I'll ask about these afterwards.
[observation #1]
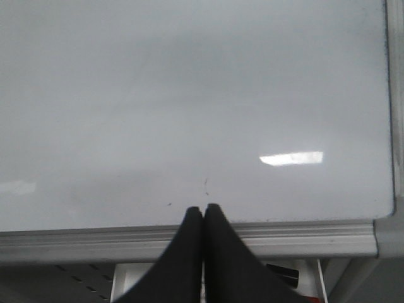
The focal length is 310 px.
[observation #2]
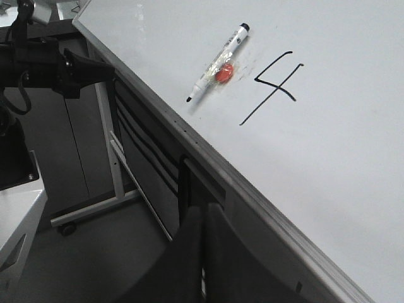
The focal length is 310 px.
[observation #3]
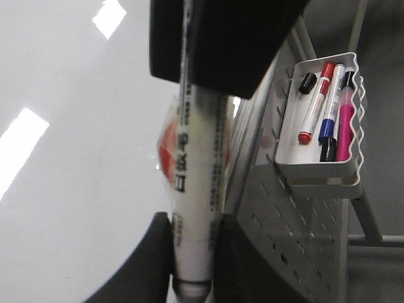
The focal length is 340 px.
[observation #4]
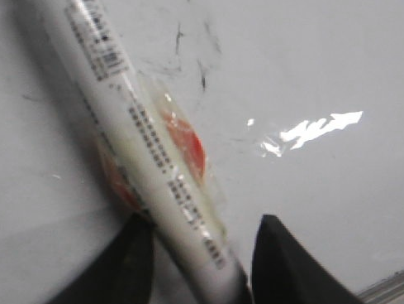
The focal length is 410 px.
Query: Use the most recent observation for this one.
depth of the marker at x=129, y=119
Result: 10.3 centimetres.
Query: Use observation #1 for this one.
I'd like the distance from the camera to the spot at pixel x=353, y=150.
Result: 16.1 centimetres.
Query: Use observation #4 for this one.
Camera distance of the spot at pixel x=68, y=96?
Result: 12.0 centimetres.
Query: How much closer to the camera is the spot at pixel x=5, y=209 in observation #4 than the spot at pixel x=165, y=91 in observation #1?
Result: 5.7 centimetres.
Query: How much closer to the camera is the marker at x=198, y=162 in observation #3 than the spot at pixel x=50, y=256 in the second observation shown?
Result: 117.6 centimetres.
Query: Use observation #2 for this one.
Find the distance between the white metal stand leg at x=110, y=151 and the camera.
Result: 125.2 centimetres.
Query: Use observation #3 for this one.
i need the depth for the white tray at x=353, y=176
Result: 42.3 centimetres.
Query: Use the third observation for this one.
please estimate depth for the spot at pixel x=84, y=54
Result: 26.0 centimetres.
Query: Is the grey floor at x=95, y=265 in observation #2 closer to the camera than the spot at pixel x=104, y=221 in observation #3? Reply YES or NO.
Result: NO.
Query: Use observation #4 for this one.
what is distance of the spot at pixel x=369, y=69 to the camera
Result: 17.1 centimetres.
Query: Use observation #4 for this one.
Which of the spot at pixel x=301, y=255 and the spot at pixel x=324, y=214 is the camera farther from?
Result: The spot at pixel x=324, y=214.
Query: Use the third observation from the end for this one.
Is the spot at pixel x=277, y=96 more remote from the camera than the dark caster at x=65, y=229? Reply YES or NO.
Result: NO.
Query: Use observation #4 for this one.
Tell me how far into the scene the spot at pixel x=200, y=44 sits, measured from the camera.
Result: 13.8 centimetres.
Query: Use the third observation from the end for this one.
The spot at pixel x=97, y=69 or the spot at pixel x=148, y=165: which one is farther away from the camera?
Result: The spot at pixel x=148, y=165.
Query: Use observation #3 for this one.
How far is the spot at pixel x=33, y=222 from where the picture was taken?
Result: 18.9 centimetres.
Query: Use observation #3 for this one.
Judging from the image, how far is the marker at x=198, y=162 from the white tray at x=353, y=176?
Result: 36.9 centimetres.
